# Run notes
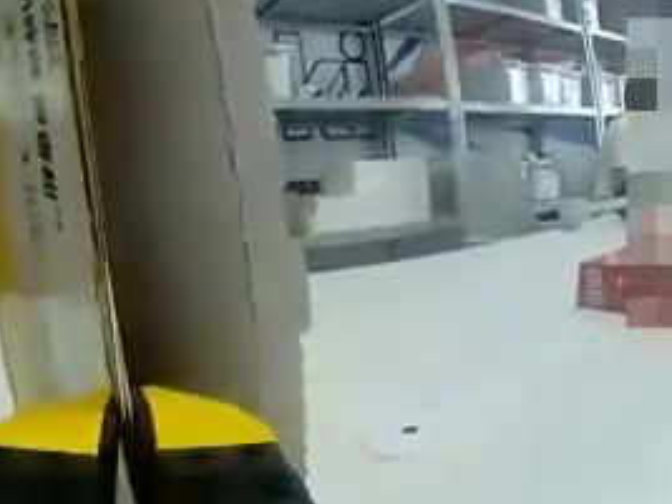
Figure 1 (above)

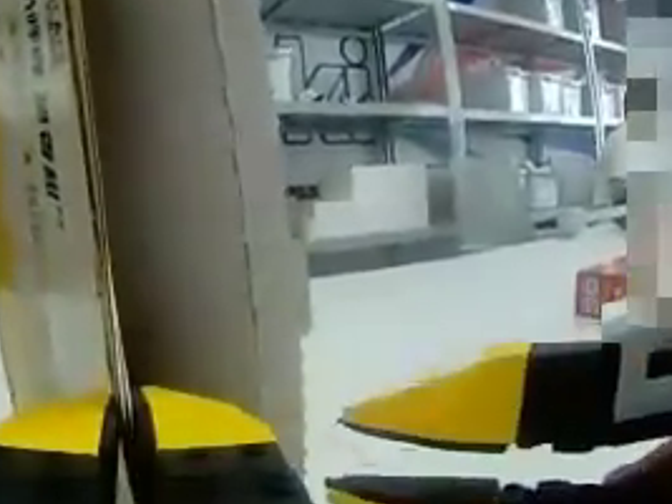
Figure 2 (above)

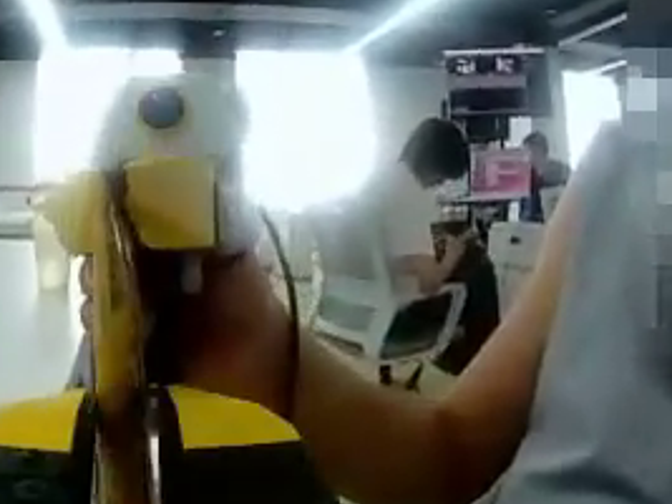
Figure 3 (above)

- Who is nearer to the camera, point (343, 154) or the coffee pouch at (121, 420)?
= coffee pouch at (121, 420)
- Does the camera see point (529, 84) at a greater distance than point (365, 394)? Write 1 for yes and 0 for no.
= 1
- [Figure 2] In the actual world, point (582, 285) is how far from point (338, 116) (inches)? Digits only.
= 72.4
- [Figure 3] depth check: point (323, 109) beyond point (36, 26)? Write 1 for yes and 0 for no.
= 1
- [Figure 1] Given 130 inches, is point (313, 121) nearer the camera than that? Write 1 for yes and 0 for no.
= 1
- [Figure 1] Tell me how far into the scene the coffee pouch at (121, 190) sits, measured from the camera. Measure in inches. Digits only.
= 5.4
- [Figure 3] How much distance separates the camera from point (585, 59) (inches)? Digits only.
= 221.2
